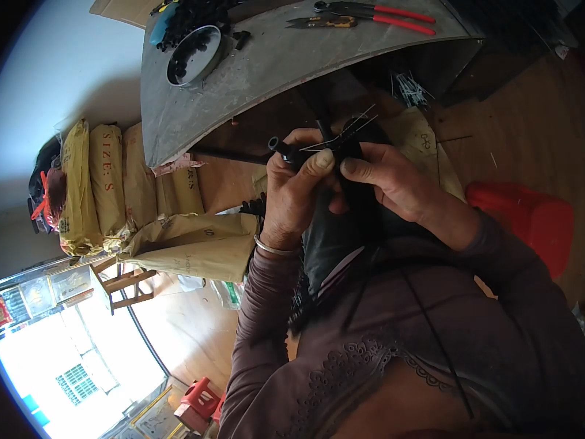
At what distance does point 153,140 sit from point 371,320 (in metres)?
0.52

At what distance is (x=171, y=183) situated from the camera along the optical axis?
1157 millimetres

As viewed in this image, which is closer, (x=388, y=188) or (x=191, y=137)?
(x=388, y=188)

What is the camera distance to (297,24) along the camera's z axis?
0.27m

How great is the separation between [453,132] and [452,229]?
1001 mm

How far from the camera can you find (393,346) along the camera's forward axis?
0.503 ft

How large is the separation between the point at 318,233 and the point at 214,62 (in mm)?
412

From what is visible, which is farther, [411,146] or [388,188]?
[411,146]

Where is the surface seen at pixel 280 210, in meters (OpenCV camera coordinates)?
(-0.013, -0.009, 0.236)

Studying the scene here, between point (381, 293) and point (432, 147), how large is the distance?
3.170ft

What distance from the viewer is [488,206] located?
2.083 feet

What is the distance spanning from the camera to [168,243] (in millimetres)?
1032

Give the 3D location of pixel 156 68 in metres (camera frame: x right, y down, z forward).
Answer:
(-0.358, -0.377, 0.397)

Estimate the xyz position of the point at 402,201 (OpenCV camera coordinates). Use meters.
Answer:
(0.109, -0.018, 0.205)

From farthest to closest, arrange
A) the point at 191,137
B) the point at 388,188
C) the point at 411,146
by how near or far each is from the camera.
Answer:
the point at 411,146
the point at 191,137
the point at 388,188

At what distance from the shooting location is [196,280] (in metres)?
1.53

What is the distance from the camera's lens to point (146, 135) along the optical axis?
41.7 centimetres

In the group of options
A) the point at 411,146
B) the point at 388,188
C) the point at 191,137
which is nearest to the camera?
the point at 388,188

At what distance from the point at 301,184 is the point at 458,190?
3.358 feet

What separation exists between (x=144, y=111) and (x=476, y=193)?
4.137ft

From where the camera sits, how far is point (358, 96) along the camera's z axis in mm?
959

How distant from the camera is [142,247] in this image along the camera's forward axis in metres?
0.96
